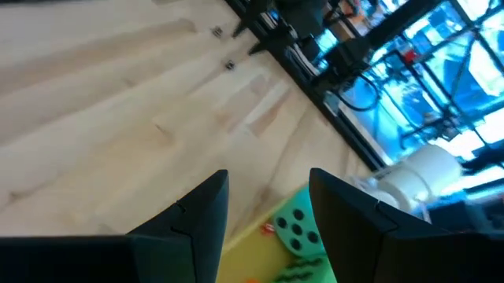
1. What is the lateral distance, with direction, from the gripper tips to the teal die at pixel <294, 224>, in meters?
About 0.048 m right.
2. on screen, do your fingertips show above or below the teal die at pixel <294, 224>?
In the image, the fingertips are above the teal die at pixel <294, 224>.
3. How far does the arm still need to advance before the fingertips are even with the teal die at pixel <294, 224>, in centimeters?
Around 18.2 cm to go.
